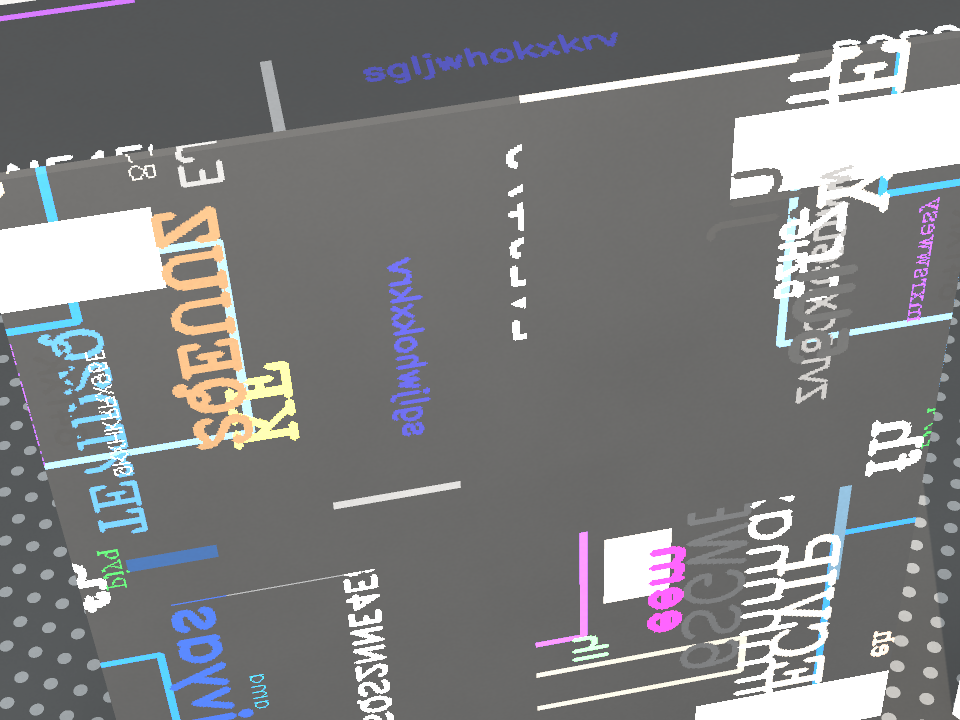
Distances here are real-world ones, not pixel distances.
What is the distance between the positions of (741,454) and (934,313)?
45 mm

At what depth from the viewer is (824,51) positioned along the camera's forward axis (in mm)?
300

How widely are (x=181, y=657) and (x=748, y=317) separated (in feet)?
0.42

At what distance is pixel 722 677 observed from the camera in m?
0.41

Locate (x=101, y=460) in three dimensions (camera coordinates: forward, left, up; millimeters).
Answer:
(329, 65, -17)

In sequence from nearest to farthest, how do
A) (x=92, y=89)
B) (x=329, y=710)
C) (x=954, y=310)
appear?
1. (x=92, y=89)
2. (x=329, y=710)
3. (x=954, y=310)

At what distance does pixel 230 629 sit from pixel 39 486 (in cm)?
17.4

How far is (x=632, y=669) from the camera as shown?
39.9 centimetres

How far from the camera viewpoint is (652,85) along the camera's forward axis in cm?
29.7

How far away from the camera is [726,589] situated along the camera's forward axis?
0.39 metres

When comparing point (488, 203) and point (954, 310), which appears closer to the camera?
point (488, 203)

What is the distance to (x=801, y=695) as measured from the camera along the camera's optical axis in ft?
1.37

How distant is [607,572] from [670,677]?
4.0cm

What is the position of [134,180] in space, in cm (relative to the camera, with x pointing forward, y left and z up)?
(29.0, 5.2, 2.7)

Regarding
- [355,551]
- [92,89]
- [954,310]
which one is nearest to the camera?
[92,89]

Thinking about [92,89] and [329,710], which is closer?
[92,89]

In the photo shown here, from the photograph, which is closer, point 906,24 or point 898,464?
point 906,24

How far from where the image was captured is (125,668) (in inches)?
14.46

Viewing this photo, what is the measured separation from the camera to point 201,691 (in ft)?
1.24

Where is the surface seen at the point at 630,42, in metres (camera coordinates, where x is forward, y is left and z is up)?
(0.304, -0.024, 0.050)

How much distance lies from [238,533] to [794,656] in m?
0.13

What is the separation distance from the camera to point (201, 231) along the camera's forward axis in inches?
11.79

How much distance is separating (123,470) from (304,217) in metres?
0.06
